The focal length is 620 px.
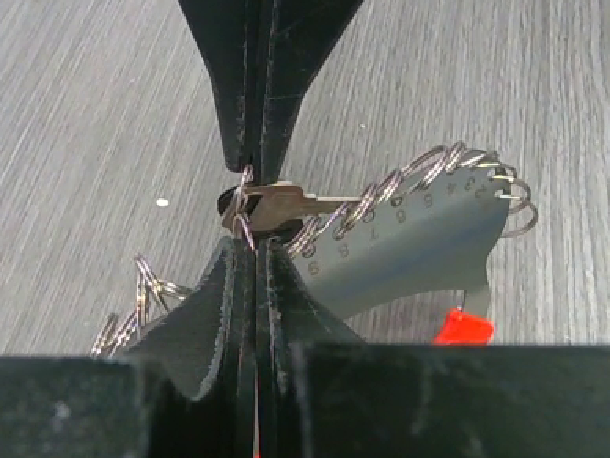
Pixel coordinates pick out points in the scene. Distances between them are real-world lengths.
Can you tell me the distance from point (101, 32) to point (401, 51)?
0.170m

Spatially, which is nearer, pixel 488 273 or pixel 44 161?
pixel 488 273

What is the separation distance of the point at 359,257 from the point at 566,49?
0.166 m

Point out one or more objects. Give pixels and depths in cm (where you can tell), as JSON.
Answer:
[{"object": "chain", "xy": [425, 183]}, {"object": "key", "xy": [271, 210], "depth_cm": 16.6}]

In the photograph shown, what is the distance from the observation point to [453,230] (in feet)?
0.631

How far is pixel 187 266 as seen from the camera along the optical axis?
25.8 centimetres

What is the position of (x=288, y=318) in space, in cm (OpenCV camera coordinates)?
(-0.3, 1.4, 9.6)

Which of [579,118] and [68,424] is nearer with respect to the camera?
[68,424]

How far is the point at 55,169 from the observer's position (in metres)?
0.295

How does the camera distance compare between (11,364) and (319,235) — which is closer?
(11,364)

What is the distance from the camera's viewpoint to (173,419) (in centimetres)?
4.3

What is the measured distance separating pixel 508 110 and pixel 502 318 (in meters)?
0.094

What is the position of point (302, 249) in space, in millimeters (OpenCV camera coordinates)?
(-1, 5, 174)

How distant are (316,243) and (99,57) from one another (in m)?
0.216

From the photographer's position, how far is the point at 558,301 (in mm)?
226

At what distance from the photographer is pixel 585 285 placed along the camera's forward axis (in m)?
0.228

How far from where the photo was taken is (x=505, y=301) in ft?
0.753

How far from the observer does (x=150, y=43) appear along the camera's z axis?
32.6 centimetres
